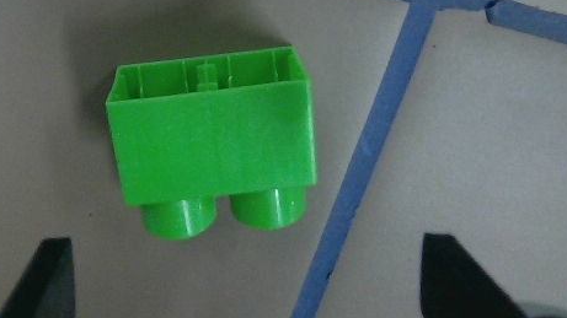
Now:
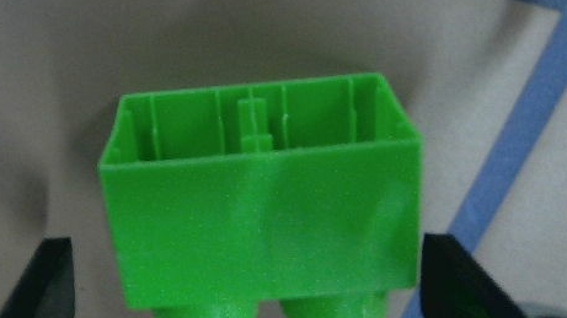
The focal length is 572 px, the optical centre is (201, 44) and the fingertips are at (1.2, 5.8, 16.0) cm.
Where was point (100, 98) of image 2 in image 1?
[102, 70]
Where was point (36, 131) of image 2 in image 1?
[57, 94]
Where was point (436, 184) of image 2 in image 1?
[338, 126]
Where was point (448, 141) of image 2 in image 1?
[344, 94]
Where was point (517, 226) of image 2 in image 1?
[399, 157]
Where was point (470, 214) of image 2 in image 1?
[365, 148]
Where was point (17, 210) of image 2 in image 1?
[44, 150]
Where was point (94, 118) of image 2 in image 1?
[98, 83]
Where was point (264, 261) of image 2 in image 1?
[216, 165]
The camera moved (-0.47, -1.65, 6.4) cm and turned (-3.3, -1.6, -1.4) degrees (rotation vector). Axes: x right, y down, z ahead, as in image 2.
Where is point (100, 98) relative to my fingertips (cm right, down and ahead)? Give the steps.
Same point in image 1: (102, 70)
Lens distortion: small
With the camera's turn undone = (102, 70) rotated by (3.3, 1.6, 1.4) degrees = (118, 35)
Disparity in y = 35 − 98 = -63 px
Pixels from centre = 35 − 44 = -9 px
Depth = (focal length × move down − pixels from centre × move ahead) / disparity = (572 × (-1.65) − (-9) × 6.4) / (-63) = (-943.8 − (-57.6)) / (-63) = -886.2 / (-63) = 14.1 cm
Right of the camera = (x − centre x) × depth / focal length = (100 − 201) × 14.1 / 572 = -2.5 cm
Down from the camera = (y − centre y) × depth / focal length = (98 − 44) × 14.1 / 572 = 1.3 cm
Offset = (right, down, depth) − fingertips = (-2.5, 1.3, 14.1) − (1.2, 5.8, 16.0) = (-3.7, -4.5, -1.9) cm
Would the fingertips close on that exact spot? no
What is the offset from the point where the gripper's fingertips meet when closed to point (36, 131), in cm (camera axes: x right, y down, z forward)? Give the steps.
Same point in image 1: (57, 94)
Lens distortion: small
With the camera's turn undone = (57, 94) rotated by (3.3, 1.6, 1.4) degrees = (74, 57)
Disparity in y = 57 − 131 = -74 px
Pixels from centre = 57 − 44 = 13 px
Depth = (focal length × move down − pixels from centre × move ahead) / disparity = (572 × (-1.65) − 13 × 6.4) / (-74) = (-943.8 − 83.2) / (-74) = -1027 / (-74) = 13.9 cm
Right of the camera = (x − centre x) × depth / focal length = (36 − 201) × 13.9 / 572 = -4.0 cm
Down from the camera = (y − centre y) × depth / focal length = (131 − 44) × 13.9 / 572 = 2.1 cm
Offset = (right, down, depth) − fingertips = (-4.0, 2.1, 13.9) − (1.2, 5.8, 16.0) = (-5.2, -3.7, -2.1) cm
Would the fingertips close on that exact spot? no
